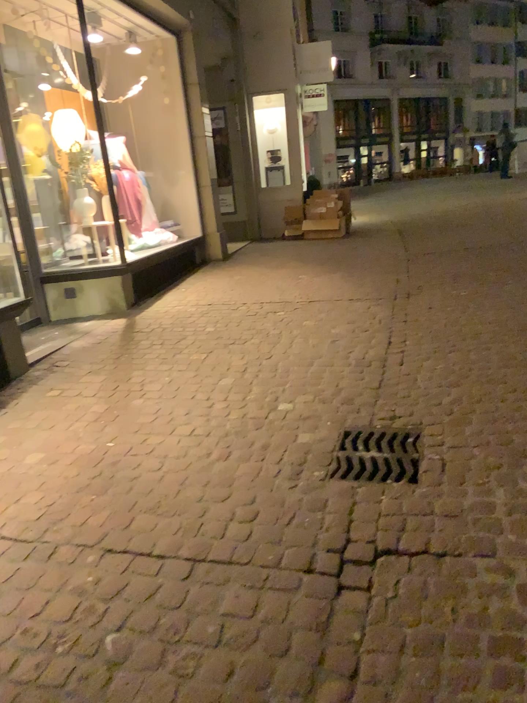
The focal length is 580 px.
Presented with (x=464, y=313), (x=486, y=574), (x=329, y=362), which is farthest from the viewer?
(x=464, y=313)

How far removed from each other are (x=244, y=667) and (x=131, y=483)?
3.68ft

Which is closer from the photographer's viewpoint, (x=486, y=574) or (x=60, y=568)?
(x=486, y=574)

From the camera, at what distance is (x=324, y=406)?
10.2ft

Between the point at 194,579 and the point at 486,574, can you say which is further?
the point at 194,579

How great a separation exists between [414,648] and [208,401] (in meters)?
1.92

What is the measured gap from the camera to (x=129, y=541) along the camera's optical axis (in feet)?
7.07

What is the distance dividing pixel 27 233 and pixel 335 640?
329cm

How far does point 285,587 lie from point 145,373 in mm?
2182

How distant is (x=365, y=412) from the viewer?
2998 mm

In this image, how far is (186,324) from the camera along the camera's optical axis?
4762 mm

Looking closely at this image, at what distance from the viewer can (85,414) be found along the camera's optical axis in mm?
3264

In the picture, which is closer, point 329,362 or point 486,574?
point 486,574

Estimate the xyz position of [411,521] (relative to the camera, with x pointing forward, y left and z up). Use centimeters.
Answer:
(208, -54, -64)

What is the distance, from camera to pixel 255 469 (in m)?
2.56

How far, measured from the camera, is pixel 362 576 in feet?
6.13

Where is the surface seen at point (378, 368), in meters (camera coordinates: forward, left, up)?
(3.52, -0.71, -0.15)

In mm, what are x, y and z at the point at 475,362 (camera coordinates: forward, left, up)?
(3377, -1237, -109)

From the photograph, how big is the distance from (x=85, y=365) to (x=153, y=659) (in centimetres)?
267

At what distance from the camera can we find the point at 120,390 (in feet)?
11.7

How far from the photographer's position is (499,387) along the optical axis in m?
3.01

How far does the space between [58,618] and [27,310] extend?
8.74ft

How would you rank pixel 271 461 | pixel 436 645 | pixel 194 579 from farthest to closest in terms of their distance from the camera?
pixel 271 461, pixel 194 579, pixel 436 645
